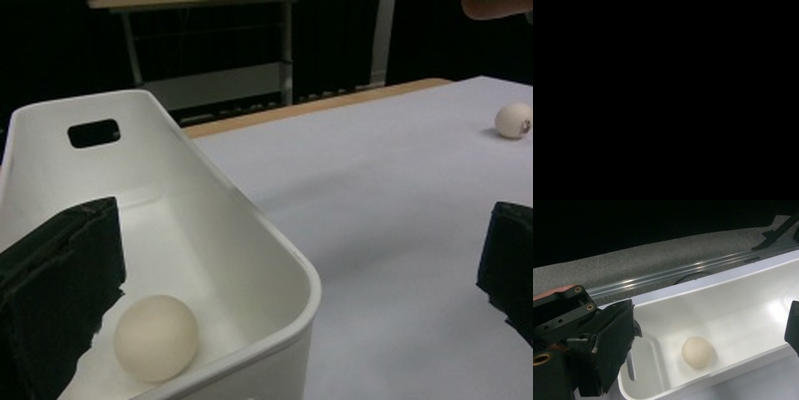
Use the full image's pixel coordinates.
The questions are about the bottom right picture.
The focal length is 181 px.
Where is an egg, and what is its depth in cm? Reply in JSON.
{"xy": [697, 352], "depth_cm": 26.6}
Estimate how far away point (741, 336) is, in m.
0.280
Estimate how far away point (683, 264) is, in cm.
128.5
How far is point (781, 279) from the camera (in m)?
0.260
